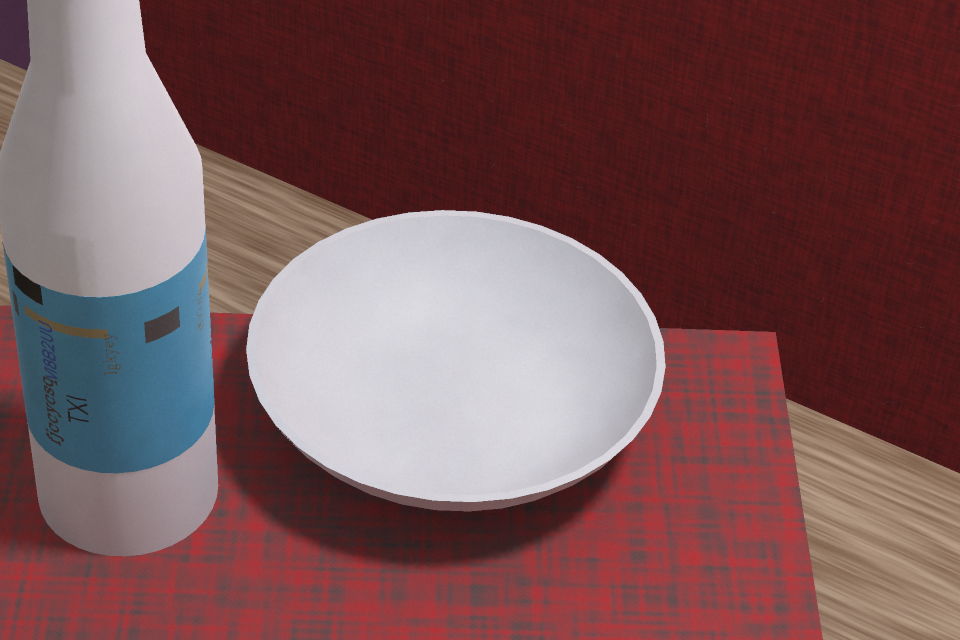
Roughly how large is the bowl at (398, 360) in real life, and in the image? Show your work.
Real size ≈ 14.1 cm
Edge pixels: (248, 360), (664, 360)
Apparent size = 664 − 248 = 416 px
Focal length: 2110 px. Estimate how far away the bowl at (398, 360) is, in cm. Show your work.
Distance from the camera = focal length × real size / apparent size = 2110 × 14.1 / 416 = 71.5 cm
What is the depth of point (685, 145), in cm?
118.6
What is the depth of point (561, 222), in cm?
127.2
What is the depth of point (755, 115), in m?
1.147
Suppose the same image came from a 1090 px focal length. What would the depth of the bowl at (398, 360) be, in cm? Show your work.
Distance from the camera = focal length × real size / apparent size = 1090 × 14.1 / 416 = 36.9 cm
